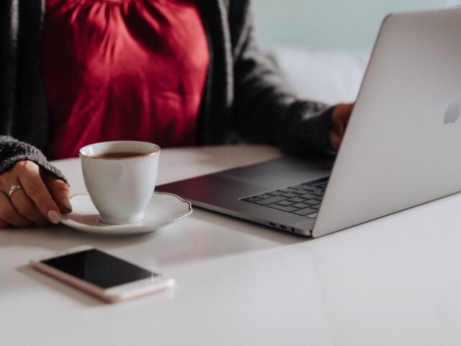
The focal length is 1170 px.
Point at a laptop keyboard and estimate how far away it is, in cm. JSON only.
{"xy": [294, 198], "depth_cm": 136.5}
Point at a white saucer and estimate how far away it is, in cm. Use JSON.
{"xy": [151, 221], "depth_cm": 126.0}
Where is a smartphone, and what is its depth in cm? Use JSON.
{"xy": [101, 273], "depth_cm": 113.3}
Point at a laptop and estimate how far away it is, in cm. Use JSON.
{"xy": [404, 121], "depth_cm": 124.3}
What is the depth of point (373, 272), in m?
1.167
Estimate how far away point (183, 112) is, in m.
1.860
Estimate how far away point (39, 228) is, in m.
1.287
